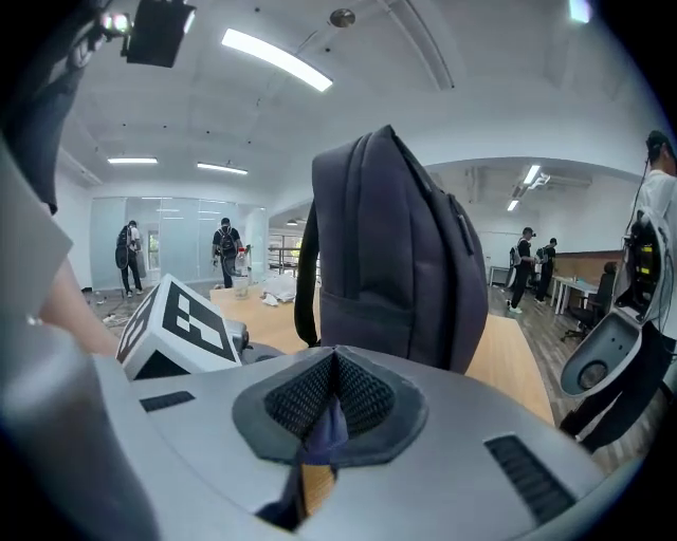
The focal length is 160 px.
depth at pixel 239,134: 275.9 centimetres
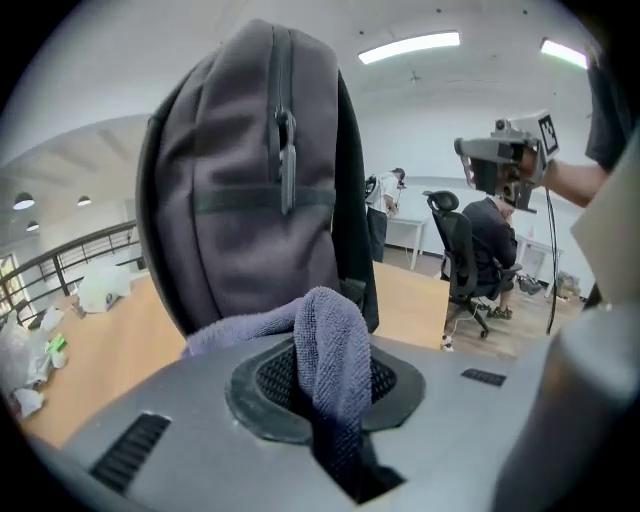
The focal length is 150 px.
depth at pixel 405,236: 291.9 centimetres
